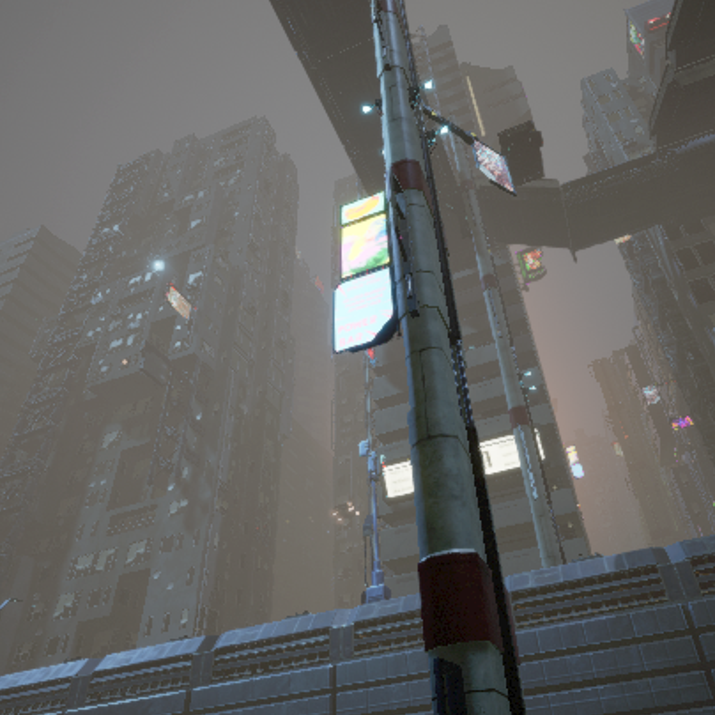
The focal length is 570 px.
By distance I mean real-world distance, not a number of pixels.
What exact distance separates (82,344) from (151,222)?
23.2 metres

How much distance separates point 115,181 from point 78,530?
5217 centimetres

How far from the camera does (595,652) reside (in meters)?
16.3

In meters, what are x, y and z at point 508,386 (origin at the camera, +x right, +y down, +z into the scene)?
(7.39, 1.45, 26.50)

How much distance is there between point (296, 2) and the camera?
30723 mm

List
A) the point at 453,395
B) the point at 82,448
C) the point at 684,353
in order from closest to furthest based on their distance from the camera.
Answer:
the point at 453,395 → the point at 684,353 → the point at 82,448

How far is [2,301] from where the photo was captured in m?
82.0

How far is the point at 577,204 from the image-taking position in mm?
36074

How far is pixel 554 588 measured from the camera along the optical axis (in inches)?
719

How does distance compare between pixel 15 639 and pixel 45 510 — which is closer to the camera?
pixel 15 639

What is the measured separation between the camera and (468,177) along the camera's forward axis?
122ft

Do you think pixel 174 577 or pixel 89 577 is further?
pixel 89 577

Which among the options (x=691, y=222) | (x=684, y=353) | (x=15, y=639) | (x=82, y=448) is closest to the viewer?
(x=684, y=353)

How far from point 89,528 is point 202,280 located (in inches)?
977

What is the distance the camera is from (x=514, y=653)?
7.02 m

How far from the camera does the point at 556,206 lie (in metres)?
36.7

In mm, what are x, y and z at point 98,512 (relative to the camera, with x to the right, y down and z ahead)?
(-21701, 13408, 50627)

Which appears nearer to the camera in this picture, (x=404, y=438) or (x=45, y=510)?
(x=404, y=438)

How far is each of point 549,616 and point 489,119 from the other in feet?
189

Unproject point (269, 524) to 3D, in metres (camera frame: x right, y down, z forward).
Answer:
(-7.77, 15.61, 52.81)

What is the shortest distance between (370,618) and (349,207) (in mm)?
14862

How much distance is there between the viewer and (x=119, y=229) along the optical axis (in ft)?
245

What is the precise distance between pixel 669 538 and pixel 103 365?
63529 millimetres
